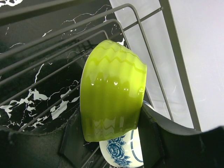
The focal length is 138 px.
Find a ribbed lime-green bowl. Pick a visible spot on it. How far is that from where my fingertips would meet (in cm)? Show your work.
Where the fingertips would meet: at (111, 103), depth ≈ 14.9 cm
Ribbed lime-green bowl: at (112, 87), depth ≈ 10.4 cm
Ahead = object depth − fingertip depth = 10.4 − 14.9 = -4.5 cm
Right of the fingertips ≈ 0.1 cm
Down from the fingertips ≈ -1.8 cm
Distance = √(ahead² + right² + down²) = √((-4.5)² + 0.1² + (-1.8)²) = 4.8 cm
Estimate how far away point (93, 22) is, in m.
0.221
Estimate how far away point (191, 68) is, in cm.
23.1
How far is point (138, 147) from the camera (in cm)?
17.2
